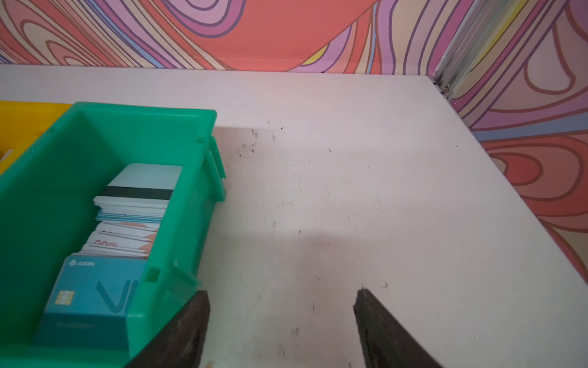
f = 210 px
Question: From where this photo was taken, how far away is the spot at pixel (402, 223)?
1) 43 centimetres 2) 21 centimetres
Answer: 2)

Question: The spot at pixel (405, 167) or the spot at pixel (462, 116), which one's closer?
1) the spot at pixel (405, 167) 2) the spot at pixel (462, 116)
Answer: 1)

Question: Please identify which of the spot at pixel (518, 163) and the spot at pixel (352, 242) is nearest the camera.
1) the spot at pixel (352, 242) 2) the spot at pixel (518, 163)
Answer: 1)

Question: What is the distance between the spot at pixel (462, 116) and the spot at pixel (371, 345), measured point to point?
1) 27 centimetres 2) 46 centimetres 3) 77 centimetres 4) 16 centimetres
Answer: 2)

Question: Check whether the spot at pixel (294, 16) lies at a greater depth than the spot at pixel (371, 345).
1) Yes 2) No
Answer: 1)

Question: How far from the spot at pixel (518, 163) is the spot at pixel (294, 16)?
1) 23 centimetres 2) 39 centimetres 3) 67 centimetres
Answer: 2)

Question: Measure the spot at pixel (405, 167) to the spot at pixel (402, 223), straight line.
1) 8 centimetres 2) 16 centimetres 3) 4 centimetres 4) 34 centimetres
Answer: 1)

